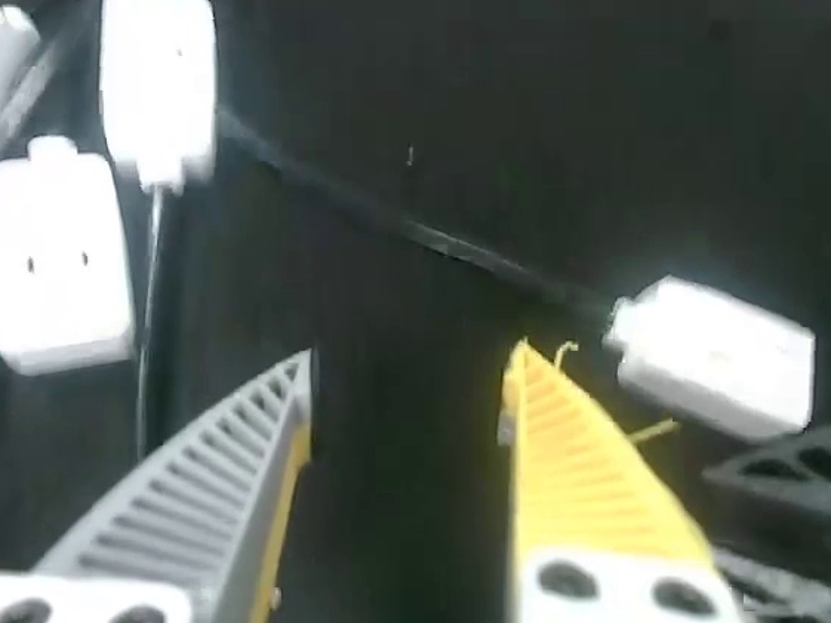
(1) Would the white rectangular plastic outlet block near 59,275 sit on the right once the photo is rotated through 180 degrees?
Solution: yes
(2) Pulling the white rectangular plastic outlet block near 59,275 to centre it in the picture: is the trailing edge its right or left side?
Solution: left
